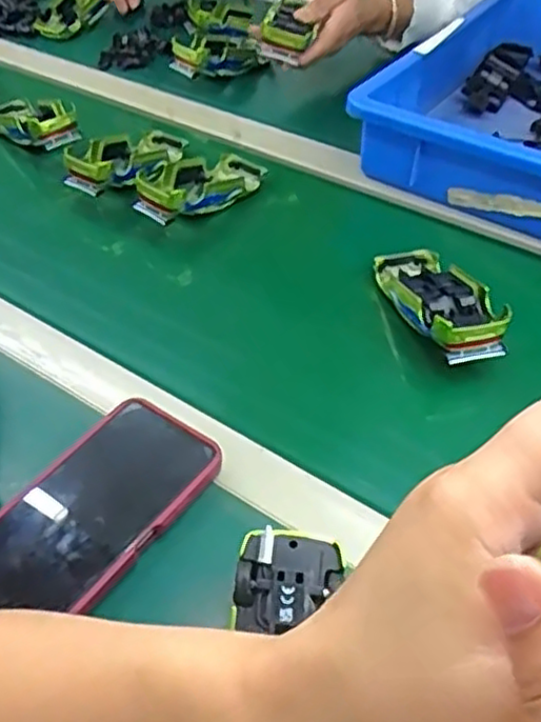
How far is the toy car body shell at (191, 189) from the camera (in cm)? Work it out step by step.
Edge pixels: (134, 202), (266, 173)
Real span ≈ 12.3 cm
Span in pixels = √((266 - 134)² + (202 - 173)²) = 135 px
Focal length ≈ 720 px
Depth = focal length · real span / span in pixels = 720 · 12.3 / 135 = 65.6 cm
